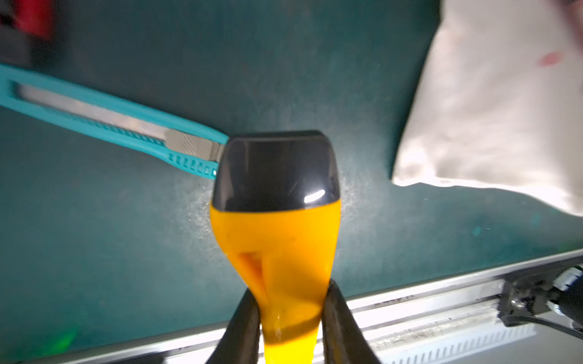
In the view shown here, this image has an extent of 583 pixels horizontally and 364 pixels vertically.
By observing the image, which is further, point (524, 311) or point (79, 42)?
point (524, 311)

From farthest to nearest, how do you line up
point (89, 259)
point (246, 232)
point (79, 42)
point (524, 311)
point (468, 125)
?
point (524, 311)
point (468, 125)
point (89, 259)
point (79, 42)
point (246, 232)

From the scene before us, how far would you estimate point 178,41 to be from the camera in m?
0.137

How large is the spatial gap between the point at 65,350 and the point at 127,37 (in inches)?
9.61

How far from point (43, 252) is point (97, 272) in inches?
1.48

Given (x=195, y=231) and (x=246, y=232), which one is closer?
(x=246, y=232)

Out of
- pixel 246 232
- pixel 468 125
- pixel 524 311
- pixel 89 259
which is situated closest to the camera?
pixel 246 232

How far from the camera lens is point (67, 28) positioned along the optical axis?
125 millimetres

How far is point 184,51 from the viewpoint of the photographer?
0.139 metres

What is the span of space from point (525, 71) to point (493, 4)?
6.1cm

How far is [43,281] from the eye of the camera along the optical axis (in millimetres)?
164

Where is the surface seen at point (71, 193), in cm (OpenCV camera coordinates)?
(-15.7, 0.8, 15.0)

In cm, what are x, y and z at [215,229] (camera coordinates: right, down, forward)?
(-2.4, 1.3, 6.5)

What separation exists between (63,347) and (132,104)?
0.205 m

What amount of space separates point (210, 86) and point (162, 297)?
172mm

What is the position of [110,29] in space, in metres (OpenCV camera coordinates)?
(-0.114, -0.090, 0.129)

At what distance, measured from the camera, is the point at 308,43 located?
0.151 meters

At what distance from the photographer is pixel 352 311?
0.231 meters

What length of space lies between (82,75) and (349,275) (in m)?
0.261

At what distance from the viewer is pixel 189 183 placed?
0.164m

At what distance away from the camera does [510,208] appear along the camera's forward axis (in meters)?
0.236

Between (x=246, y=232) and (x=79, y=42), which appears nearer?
(x=246, y=232)

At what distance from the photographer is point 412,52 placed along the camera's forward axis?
167 mm
